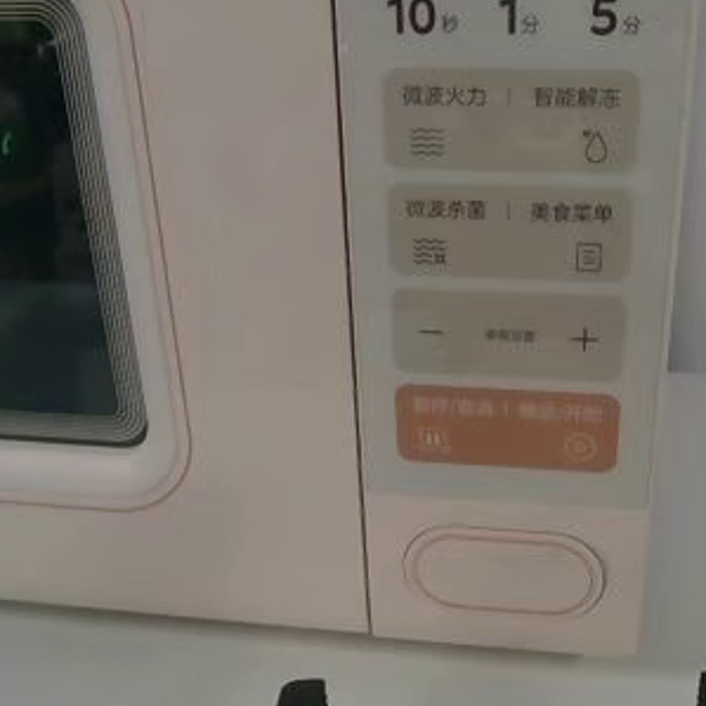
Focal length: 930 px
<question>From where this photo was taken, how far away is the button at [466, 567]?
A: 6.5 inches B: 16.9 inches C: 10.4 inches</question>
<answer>C: 10.4 inches</answer>
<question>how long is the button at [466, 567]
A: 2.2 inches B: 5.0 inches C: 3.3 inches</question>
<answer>A: 2.2 inches</answer>
